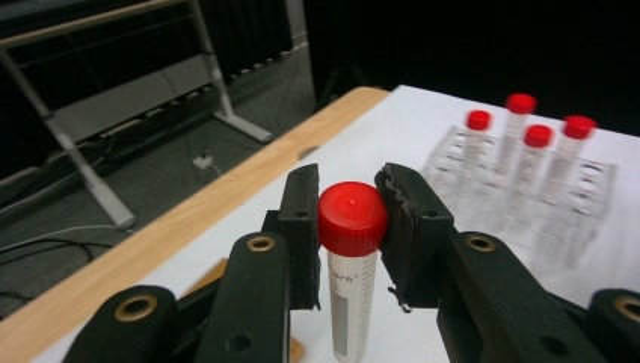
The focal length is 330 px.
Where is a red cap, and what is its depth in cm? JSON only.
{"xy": [352, 210], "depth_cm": 8.7}
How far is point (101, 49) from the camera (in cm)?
155.2
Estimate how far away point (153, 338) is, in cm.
5.1
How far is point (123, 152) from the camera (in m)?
1.737
